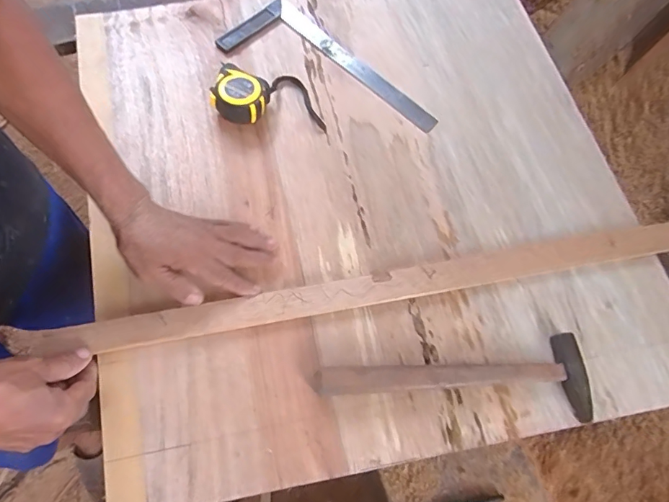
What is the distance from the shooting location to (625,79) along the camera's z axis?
93.2cm

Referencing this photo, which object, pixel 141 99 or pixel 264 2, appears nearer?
pixel 141 99

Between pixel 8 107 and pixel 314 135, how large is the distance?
0.344 m

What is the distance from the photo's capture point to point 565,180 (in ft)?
2.014

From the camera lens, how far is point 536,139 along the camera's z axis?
2.085ft

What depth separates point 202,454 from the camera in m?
0.423

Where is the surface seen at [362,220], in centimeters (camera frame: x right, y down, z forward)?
(3.1, -3.5, 55.9)

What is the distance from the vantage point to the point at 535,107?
2.143 ft

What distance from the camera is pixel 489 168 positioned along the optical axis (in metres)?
0.601

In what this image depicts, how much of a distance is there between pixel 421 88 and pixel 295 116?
0.176 metres

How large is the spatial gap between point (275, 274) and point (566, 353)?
326 millimetres

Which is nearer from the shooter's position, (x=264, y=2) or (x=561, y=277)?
(x=561, y=277)

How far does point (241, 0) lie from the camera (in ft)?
2.231

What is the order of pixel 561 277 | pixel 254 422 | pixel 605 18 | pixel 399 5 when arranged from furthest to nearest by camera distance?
pixel 605 18
pixel 399 5
pixel 561 277
pixel 254 422

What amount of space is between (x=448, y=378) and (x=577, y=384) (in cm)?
14.0

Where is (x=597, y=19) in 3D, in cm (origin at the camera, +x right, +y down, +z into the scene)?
(46.3, -41.0, 90.2)

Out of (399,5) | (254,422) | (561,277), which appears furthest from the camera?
(399,5)

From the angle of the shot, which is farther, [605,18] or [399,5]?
[605,18]

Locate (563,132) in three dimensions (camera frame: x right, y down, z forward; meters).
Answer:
(0.295, -0.152, 0.643)

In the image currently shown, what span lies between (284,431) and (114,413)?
177mm

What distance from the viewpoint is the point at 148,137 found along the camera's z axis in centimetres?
56.8

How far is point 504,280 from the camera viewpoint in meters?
0.542

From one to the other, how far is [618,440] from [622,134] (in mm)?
578
